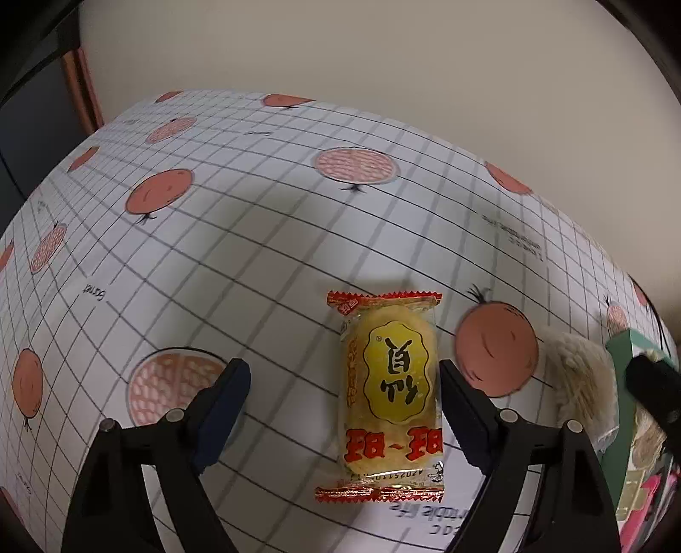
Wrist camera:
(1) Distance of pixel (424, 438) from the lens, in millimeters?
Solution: 88 millimeters.
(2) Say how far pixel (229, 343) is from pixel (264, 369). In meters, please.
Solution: 0.023 meters.
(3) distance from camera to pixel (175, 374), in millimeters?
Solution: 113 millimeters.
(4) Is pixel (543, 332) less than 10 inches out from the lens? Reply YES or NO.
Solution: YES.
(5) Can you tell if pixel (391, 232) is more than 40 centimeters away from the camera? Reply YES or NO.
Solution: NO.
